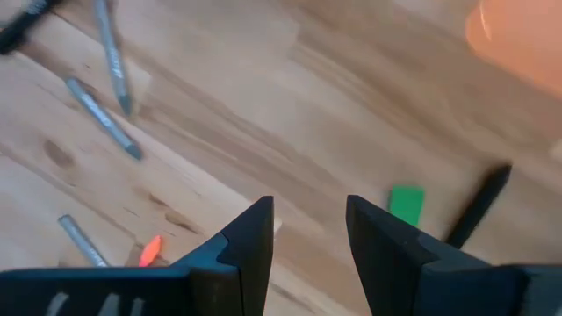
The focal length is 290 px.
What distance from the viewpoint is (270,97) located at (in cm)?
20.1

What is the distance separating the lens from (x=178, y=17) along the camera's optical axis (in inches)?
8.10

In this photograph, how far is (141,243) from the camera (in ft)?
0.817

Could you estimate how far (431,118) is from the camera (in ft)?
0.589

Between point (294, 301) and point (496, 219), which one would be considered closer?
point (496, 219)

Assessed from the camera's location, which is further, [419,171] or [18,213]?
[18,213]

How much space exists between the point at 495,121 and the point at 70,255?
368 millimetres

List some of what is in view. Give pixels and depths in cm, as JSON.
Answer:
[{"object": "green eraser", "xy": [406, 204], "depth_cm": 18.9}, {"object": "dark stick", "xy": [479, 206], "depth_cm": 17.9}]

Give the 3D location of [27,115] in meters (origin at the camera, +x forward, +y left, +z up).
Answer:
(0.253, 0.233, 0.039)

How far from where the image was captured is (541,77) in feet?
0.533

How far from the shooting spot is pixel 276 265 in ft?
0.731

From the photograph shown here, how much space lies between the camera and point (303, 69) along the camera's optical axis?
0.192m

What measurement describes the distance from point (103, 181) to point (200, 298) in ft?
0.837

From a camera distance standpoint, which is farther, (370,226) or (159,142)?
(159,142)

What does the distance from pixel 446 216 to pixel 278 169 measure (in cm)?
11.7

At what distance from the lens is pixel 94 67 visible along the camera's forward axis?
0.751 feet

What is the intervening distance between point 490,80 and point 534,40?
29 millimetres

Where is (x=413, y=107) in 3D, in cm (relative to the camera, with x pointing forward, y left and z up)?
(18.1, -8.0, 3.3)
